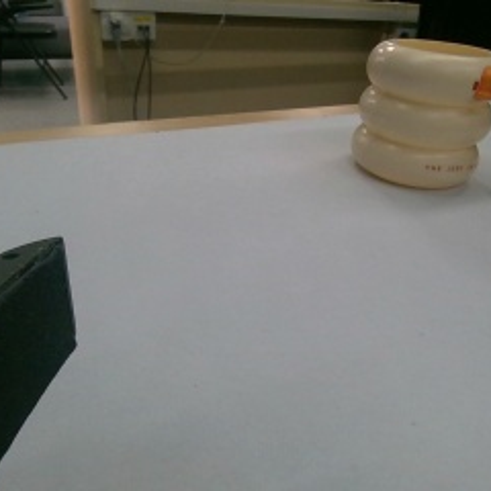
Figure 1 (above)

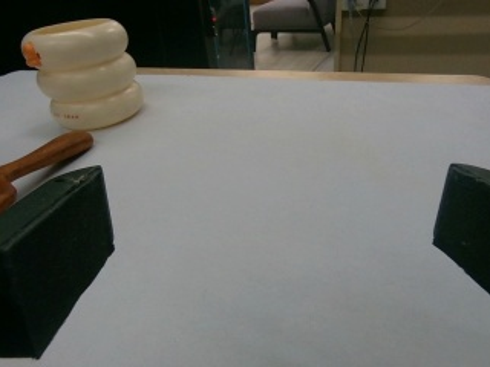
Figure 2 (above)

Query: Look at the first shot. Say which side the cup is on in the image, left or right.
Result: right
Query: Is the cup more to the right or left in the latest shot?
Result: left
